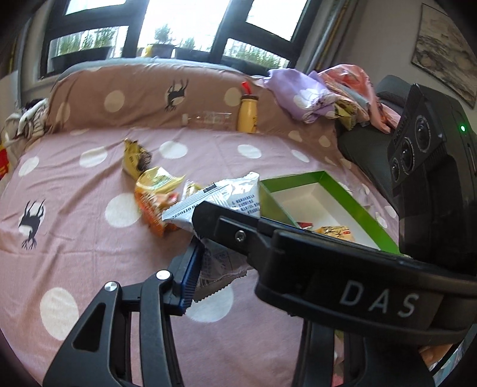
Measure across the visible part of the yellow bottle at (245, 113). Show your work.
Actual span ≈ 6.4 cm
Edges: (238, 113), (257, 114)
Apparent span = √((257 − 238)² + (114 − 113)²) = 19 px
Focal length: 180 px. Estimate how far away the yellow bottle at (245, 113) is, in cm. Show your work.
Depth = focal length × actual span ÷ apparent span = 180 × 6.4 ÷ 19 = 60.6 cm
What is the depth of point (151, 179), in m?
0.27
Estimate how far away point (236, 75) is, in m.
0.57
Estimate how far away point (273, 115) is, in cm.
64.1
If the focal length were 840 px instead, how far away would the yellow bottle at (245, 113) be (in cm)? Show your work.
Depth = focal length × actual span ÷ apparent span = 840 × 6.4 ÷ 19 = 282.9 cm
